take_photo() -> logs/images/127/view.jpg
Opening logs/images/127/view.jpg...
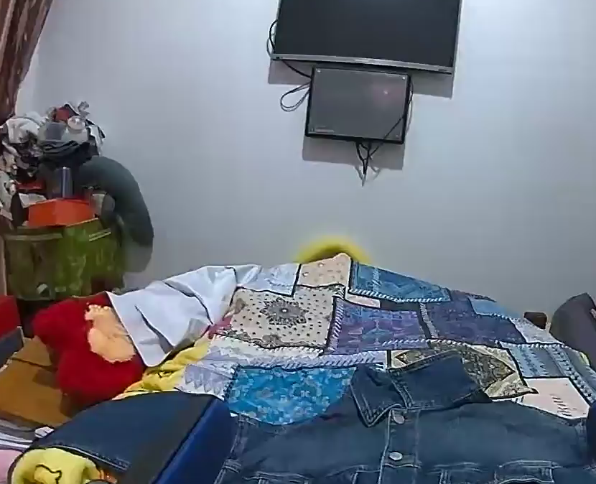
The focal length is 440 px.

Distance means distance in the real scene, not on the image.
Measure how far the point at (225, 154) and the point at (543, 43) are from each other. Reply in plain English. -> About 149cm apart.
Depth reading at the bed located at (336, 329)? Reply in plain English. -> Maybe 95cm.
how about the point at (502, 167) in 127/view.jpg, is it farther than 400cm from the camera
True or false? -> false
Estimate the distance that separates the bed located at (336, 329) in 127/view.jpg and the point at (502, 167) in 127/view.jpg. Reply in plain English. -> Roughly 123cm.
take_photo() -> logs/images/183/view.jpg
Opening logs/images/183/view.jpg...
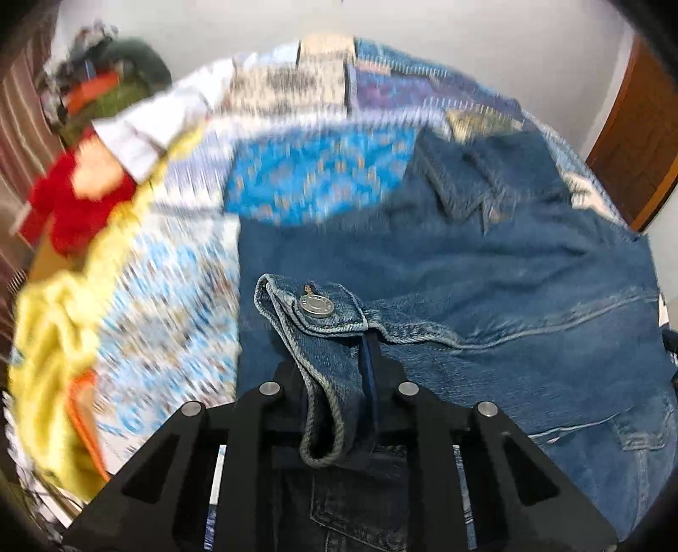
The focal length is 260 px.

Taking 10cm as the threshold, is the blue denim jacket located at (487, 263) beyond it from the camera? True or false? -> true
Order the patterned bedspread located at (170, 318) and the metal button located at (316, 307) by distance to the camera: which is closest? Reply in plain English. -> Pretty sure it's the metal button.
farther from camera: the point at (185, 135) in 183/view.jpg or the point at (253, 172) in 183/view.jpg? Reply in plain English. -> Probably the point at (185, 135) in 183/view.jpg.
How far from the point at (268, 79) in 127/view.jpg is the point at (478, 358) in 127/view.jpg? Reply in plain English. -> Estimated: 152cm.
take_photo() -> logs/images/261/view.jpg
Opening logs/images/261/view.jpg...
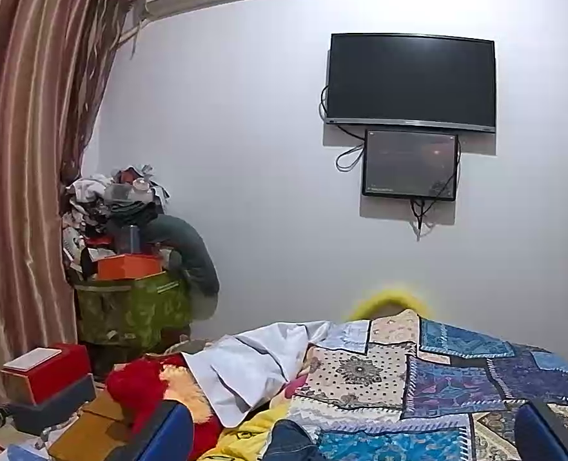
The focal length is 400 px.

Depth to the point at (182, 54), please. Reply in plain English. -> Roughly 202cm.
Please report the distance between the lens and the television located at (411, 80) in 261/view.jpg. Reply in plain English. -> Close to 161cm.
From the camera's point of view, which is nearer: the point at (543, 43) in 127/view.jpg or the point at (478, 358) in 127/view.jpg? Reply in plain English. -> the point at (478, 358) in 127/view.jpg
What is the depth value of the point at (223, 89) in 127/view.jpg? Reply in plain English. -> It's 187cm away.
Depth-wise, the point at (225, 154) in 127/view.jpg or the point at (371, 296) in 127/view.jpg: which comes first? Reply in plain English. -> The point at (371, 296) in 127/view.jpg is in front.
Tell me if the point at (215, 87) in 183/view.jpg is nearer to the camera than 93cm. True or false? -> true
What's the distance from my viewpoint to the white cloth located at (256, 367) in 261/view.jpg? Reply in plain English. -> The white cloth located at (256, 367) in 261/view.jpg sits about 87cm away.
